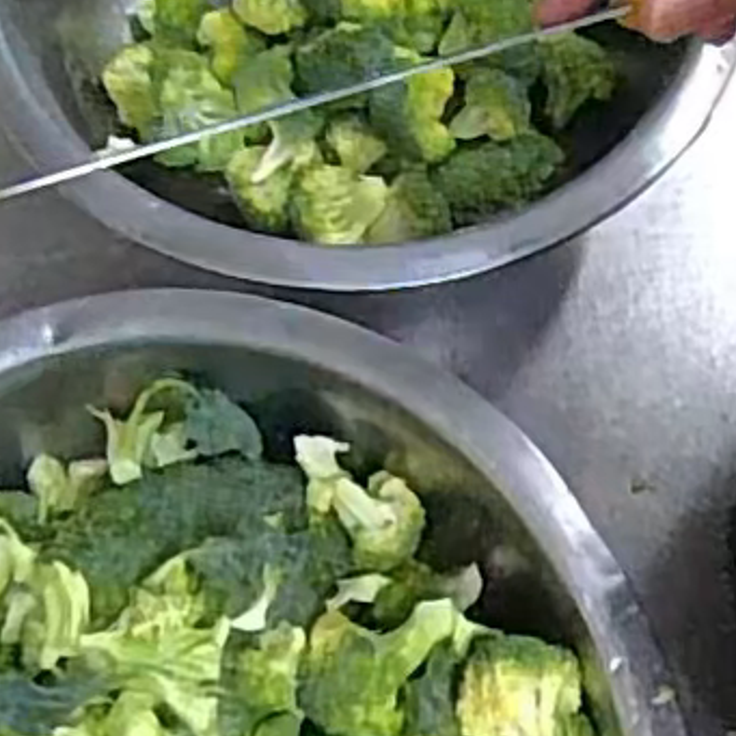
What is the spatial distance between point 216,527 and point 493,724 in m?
0.123

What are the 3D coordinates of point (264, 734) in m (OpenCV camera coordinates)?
(-0.036, 0.127, 0.447)

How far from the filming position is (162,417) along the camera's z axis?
1.667ft

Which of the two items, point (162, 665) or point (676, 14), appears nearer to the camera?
point (676, 14)

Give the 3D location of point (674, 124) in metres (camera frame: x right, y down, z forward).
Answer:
(0.122, -0.097, 0.485)

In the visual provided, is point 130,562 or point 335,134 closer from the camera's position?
point 130,562

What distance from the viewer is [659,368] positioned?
587 mm

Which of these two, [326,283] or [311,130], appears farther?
[311,130]

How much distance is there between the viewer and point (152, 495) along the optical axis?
1.557ft

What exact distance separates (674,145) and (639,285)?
12.5cm

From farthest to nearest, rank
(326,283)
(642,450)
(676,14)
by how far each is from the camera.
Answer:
1. (642,450)
2. (326,283)
3. (676,14)

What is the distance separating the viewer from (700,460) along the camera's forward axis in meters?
0.572

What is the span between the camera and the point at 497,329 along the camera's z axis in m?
0.602

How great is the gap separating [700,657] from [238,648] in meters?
0.212

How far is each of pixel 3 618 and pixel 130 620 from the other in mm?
67

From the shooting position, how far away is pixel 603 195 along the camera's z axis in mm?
480

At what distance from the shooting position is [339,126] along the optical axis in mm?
576

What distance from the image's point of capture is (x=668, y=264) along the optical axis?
0.604m

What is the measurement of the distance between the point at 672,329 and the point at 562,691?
21.7 cm

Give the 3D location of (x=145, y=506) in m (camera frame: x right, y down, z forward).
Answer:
(-0.083, 0.051, 0.470)

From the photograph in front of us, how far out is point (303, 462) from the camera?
1.616ft

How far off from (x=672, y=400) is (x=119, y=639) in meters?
0.282

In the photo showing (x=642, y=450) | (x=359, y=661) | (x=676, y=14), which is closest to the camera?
(x=676, y=14)
